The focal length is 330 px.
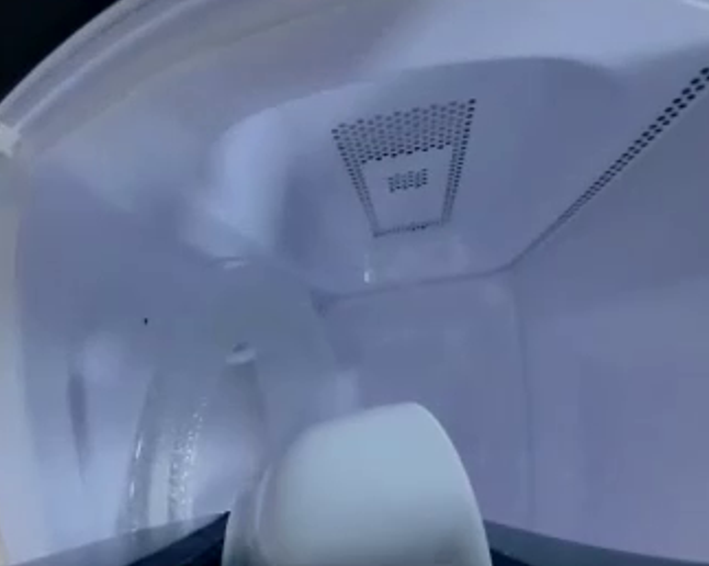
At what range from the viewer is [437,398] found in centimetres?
28.0

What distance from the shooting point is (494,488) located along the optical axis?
0.832ft

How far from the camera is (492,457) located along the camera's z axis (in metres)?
0.26

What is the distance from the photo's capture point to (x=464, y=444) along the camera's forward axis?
26.7cm

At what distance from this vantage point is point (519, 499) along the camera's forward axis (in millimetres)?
247

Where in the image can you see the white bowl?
(356, 560)

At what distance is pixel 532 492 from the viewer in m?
0.24

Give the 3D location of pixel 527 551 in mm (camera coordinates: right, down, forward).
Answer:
(43, 60, 58)

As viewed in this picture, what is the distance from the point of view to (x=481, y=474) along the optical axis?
0.26 m

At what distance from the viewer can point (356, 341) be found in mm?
294
